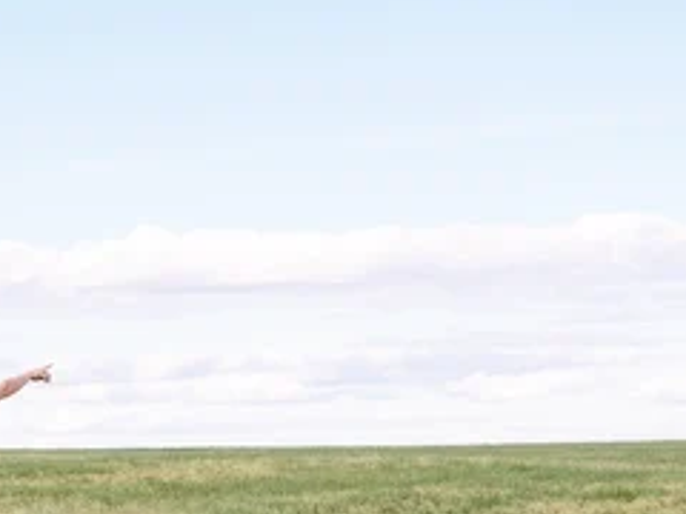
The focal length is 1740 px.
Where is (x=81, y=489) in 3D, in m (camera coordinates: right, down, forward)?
(-3.65, 3.25, 24.19)

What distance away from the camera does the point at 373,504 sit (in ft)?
69.2

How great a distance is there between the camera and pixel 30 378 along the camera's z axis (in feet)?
40.1

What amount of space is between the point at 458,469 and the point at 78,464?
7.51m

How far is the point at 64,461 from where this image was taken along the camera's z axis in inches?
1322

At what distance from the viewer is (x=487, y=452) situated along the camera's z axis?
138ft

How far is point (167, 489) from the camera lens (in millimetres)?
25261

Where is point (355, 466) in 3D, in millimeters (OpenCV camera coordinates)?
(217, 3624, 30076)

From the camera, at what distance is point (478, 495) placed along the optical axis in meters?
22.1

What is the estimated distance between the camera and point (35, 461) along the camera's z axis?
34.1m

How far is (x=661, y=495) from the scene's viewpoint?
22049mm

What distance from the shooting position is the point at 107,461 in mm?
32661

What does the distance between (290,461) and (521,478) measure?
5961 millimetres

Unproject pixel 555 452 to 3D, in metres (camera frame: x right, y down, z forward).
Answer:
(5.30, 4.88, 43.65)

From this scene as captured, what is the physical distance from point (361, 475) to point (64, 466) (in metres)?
6.20
